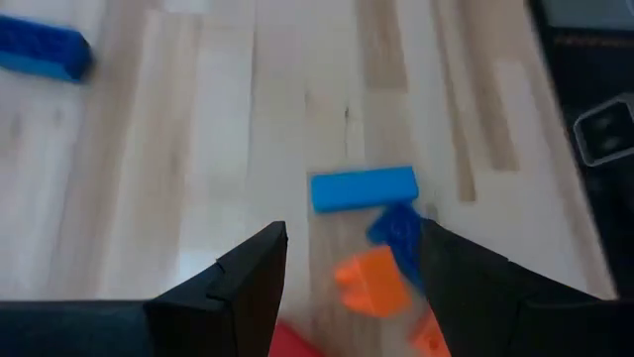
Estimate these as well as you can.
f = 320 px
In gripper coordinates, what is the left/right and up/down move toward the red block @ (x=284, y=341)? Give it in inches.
1.2 inches left, 3.5 inches down
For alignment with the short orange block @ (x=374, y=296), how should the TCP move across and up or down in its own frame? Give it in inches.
0.7 inches right, 2.0 inches down
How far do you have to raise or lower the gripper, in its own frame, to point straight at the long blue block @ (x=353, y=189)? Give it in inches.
1.1 inches down
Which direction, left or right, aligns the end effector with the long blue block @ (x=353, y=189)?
Right
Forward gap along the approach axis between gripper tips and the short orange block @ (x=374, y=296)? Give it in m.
0.032 meters
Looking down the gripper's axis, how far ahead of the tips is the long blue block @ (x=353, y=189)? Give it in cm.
11.3 centimeters
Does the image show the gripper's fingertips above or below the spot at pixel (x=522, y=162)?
Below
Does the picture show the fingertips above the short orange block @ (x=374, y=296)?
Yes
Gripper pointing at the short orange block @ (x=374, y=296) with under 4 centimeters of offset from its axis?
No
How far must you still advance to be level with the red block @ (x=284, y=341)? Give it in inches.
1.5 inches
